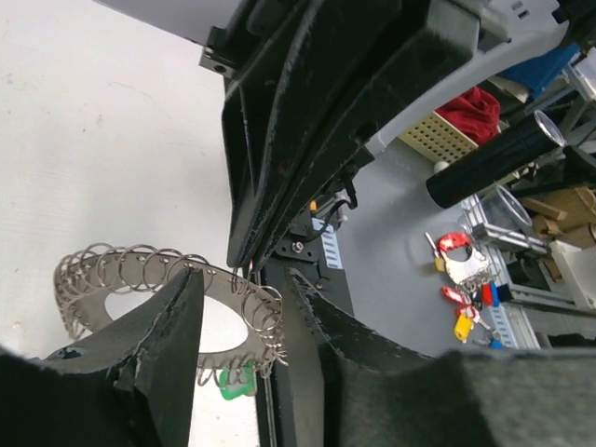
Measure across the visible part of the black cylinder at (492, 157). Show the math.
Physical size ≈ 6.5 cm
Edge pixels: (486, 144), (503, 178)
Size in pixels = √((503 - 486)² + (178 - 144)²) = 38 px
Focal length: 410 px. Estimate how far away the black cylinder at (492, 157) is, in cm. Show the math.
Depth = focal length · physical size / size in pixels = 410 · 6.5 / 38 = 70.1 cm
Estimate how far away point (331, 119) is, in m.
0.15
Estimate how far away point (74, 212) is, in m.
0.38
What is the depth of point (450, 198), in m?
0.74
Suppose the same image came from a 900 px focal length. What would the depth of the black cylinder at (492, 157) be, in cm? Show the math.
Depth = focal length · physical size / size in pixels = 900 · 6.5 / 38 = 153.9 cm
